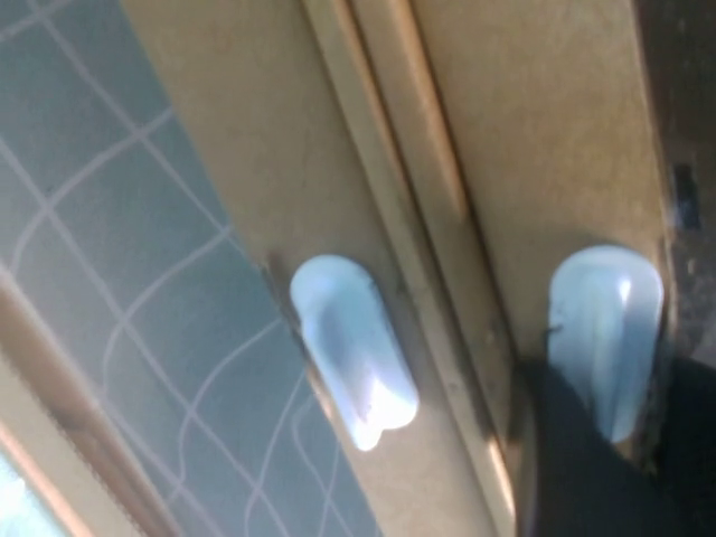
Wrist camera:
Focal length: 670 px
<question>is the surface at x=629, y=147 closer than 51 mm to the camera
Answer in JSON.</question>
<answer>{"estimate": false}</answer>
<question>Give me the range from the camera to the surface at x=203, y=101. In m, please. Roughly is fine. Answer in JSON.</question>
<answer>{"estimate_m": 0.10}</answer>
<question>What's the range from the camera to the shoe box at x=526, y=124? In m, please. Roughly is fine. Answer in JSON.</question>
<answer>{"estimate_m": 0.09}</answer>
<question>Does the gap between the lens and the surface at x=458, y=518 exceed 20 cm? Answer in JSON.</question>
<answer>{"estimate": false}</answer>
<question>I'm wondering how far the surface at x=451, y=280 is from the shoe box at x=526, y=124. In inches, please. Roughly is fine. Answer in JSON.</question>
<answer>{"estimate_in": 1}</answer>
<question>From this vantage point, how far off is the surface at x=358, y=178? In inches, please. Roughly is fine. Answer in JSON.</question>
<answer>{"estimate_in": 4}</answer>
